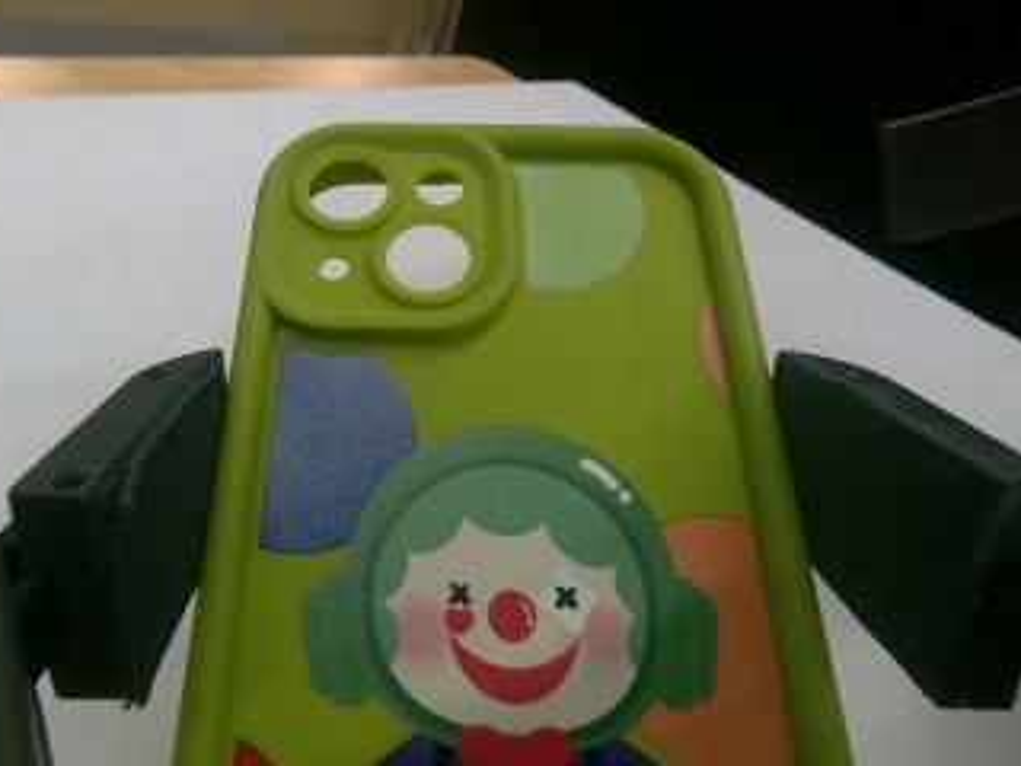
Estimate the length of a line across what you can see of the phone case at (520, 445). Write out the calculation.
Physical size ~ 6.8 cm
Edge pixels: (224, 445), (780, 445)
Size in pixels = 780 - 224 = 556 px
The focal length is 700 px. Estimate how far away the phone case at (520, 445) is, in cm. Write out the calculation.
Distance = focal length * physical size / size in pixels = 700 * 6.8 / 556 = 8.6 cm
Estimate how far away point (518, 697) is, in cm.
7.3
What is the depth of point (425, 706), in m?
0.07
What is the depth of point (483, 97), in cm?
45.9
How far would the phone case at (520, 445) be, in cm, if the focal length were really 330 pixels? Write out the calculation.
Distance = focal length * physical size / size in pixels = 330 * 6.8 / 556 = 4.0 cm
